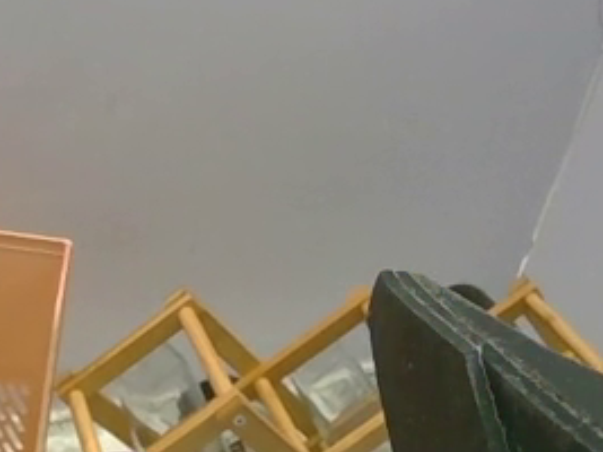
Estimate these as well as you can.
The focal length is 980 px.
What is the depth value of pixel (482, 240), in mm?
Somewhere near 1120 millimeters.

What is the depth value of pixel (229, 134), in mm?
Somewhere near 865 millimeters.

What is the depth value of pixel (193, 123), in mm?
Somewhere near 838 millimeters.

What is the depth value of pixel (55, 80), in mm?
Somewhere near 750 millimeters.

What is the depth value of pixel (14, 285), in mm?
Somewhere near 687 millimeters.

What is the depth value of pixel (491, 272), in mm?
Somewhere near 1159 millimeters.

